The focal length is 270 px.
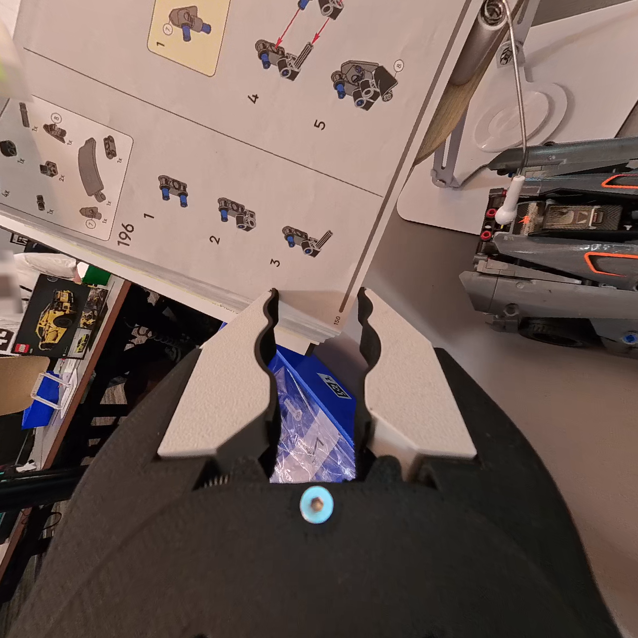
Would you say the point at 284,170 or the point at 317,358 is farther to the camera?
the point at 317,358

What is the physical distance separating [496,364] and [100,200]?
0.985 feet

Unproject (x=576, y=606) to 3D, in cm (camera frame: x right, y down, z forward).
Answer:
(4.0, 4.4, 4.1)

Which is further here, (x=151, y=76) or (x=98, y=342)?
(x=98, y=342)

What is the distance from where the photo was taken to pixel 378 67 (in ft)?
0.402

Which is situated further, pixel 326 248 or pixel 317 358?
pixel 317 358

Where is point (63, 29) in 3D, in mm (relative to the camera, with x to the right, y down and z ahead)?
(-117, -133, 123)

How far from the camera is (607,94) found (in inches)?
8.99

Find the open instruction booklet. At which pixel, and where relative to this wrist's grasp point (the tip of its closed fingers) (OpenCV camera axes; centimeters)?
(241, 155), offset (-3.9, -6.7, -1.7)

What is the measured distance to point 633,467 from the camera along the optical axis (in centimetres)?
17.4

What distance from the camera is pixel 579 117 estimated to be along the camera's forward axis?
0.237m

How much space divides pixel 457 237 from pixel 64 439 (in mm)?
2137

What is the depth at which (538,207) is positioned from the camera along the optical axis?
166 millimetres

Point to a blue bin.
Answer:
[331,372]

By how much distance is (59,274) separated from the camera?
4.362 ft

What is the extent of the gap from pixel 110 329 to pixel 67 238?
1506 millimetres

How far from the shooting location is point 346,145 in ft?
0.433

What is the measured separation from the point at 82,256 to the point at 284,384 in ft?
0.840

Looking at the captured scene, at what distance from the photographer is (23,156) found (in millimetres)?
128
